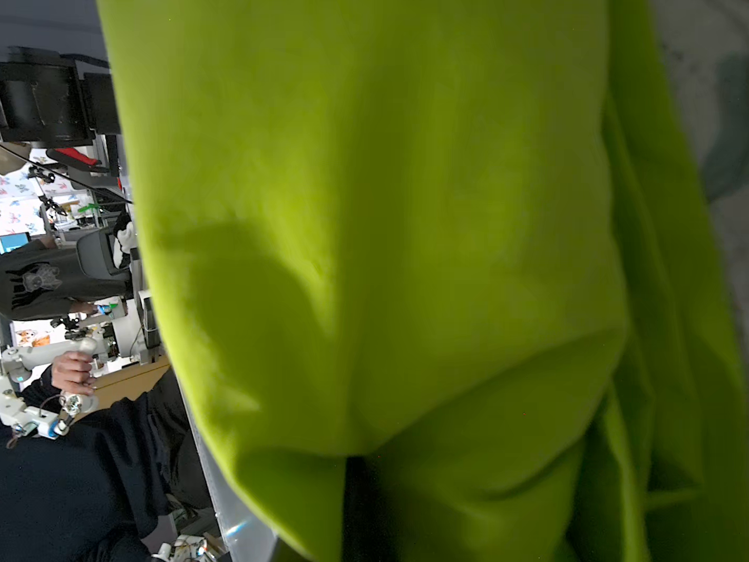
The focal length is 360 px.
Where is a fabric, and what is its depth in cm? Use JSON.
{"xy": [435, 274], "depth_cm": 5.9}
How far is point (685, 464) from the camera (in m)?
0.07
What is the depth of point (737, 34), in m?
0.06
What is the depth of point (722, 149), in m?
0.06
